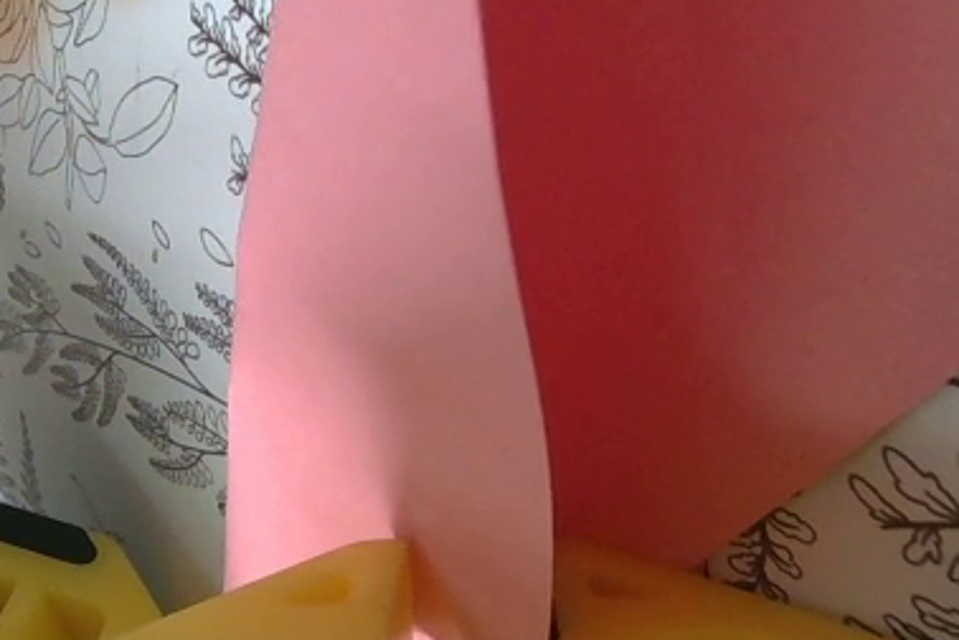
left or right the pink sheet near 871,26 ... right
